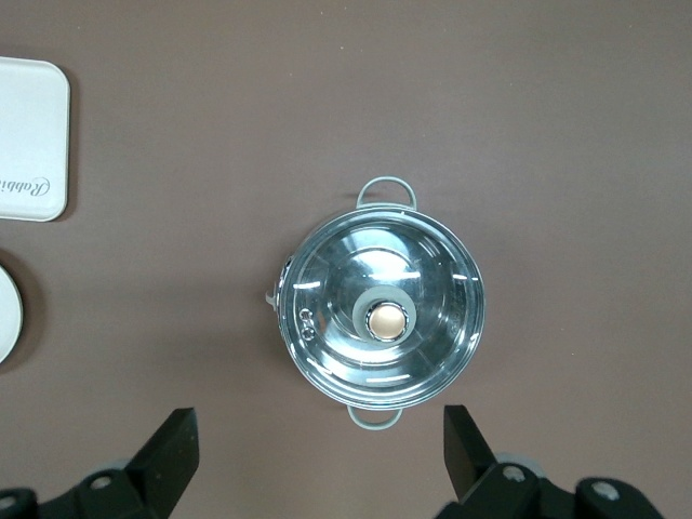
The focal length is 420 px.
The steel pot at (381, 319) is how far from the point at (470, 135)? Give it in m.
about 0.323 meters
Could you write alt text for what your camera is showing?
A shiny lidded pot on a plain brown surface, with two white objects partly in view at the left and black gripper fingers at the bottom.
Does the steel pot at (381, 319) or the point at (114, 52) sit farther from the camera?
the point at (114, 52)
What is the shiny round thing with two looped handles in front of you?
It is a metal cooking pot with a lid on it.
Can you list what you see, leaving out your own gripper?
A lidded pot, a white rounded-corner object with lettering, a white curved object, a brown surface
